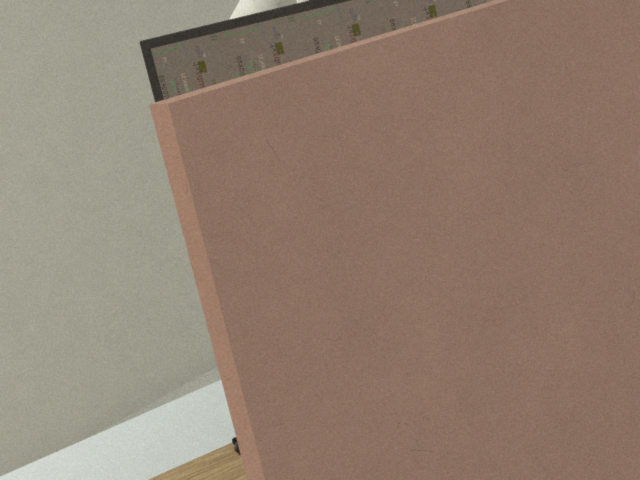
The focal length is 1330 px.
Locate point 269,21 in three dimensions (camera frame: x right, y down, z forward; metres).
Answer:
(-0.048, -0.208, 1.261)

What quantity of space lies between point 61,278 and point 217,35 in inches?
109.91

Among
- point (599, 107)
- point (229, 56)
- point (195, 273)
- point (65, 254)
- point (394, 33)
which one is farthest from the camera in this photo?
point (65, 254)

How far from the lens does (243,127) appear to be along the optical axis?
0.665m

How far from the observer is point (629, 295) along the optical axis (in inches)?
32.66

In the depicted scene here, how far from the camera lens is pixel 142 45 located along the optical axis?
125.4 centimetres

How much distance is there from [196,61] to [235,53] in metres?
0.038

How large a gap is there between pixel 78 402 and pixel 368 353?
3386mm

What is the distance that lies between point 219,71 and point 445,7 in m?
0.225

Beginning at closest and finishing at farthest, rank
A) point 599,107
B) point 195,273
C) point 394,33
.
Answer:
point 195,273
point 394,33
point 599,107

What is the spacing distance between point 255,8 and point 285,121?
895 mm

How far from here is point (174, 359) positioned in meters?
4.268

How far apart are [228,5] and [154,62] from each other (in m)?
3.261

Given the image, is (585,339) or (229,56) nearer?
(585,339)

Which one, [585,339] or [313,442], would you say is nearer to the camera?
[313,442]

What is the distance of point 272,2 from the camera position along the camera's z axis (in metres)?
1.519

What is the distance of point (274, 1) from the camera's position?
151.6cm

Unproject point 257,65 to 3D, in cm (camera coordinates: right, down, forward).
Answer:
(-6.0, -16.7, 126.8)

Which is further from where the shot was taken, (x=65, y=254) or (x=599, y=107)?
(x=65, y=254)

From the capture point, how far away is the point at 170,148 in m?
0.654

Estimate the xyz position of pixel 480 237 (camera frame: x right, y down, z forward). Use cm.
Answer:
(9.2, -0.1, 75.8)

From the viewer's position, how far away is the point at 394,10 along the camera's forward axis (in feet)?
4.170

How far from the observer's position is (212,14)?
4.402 metres
